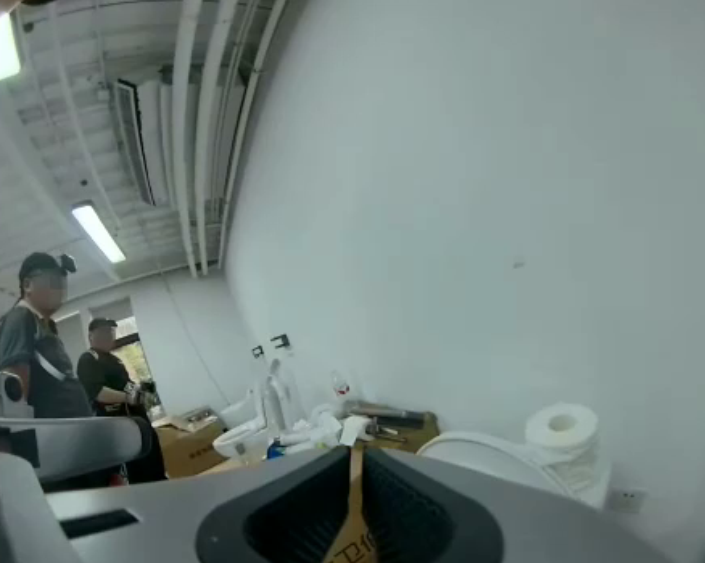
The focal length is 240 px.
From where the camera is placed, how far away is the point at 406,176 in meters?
0.673

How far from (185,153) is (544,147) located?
2.129 m

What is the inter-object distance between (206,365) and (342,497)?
384.4cm

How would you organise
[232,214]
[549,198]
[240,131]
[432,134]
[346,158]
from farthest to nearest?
[232,214], [240,131], [346,158], [432,134], [549,198]

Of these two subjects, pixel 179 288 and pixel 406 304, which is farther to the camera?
pixel 179 288

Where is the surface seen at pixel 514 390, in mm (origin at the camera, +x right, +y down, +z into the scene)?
(401, 253, 486)

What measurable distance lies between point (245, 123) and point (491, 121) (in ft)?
5.258

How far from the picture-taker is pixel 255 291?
91.21 inches

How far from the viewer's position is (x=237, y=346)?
3.354 metres

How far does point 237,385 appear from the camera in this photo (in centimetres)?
313.4

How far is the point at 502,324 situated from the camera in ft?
1.656

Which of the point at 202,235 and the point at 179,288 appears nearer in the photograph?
the point at 202,235

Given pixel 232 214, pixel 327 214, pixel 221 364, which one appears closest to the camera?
pixel 327 214

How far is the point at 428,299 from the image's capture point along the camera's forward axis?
2.228 ft

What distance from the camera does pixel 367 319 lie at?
0.933m

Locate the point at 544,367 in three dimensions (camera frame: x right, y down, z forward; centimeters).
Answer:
(42.8, 17.4, 42.5)

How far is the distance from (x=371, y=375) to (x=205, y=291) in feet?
11.424

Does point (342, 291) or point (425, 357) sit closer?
point (425, 357)

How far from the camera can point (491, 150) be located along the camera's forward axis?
469 mm

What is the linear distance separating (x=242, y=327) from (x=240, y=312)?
31.4cm

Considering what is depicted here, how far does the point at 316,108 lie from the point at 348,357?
1.120 meters

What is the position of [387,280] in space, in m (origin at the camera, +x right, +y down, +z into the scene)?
(0.115, -0.004, 0.811)

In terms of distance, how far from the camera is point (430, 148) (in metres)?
0.592
